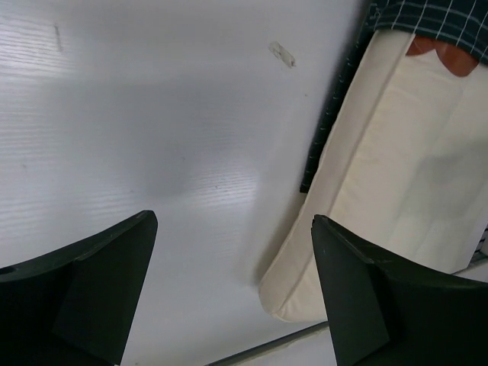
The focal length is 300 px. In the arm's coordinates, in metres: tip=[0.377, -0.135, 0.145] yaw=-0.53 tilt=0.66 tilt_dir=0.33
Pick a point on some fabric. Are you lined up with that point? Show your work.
Fabric: pixel (456, 22)
Where the gripper would land if it went straight down: (169, 154)
Offset right in the picture ≈ 0.202 m
Offset up in the picture ≈ 0.099 m
Picture right, in the arm's axes = (cos(yaw), sin(yaw)) = (cos(-0.53), sin(-0.53)) = (0.863, -0.506)
Picture up, in the arm's axes = (-sin(yaw), cos(yaw)) = (0.506, 0.863)
Move = offset right · picture right + offset up · picture up = 0.202 · (0.863, -0.506) + 0.099 · (0.506, 0.863) = (0.224, -0.017) m
Goal = tip + move = (0.377, -0.135) + (0.224, -0.017) = (0.601, -0.152) m
Distance to move = √(0.224² + (-0.017)²) = 0.225 m
Lined up (within 0.02 m)? 0.225 ≥ 0.02, so no
